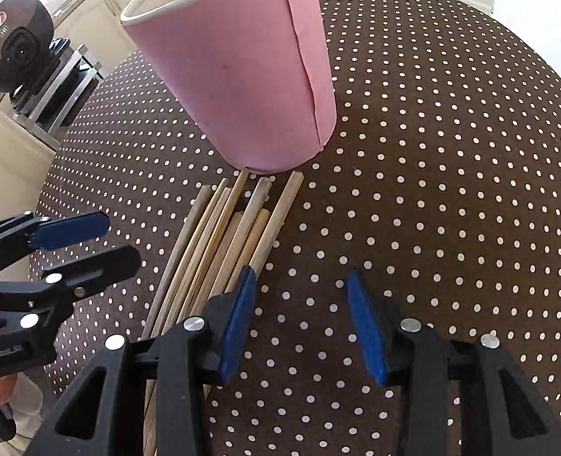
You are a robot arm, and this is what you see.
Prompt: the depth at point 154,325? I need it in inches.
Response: about 5.1 in

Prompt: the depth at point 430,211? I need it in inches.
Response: about 4.4 in

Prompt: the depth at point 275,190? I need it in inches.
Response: about 5.5 in

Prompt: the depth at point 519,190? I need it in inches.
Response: about 3.9 in

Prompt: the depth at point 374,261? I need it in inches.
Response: about 4.5 in

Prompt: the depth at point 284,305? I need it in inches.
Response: about 4.7 in

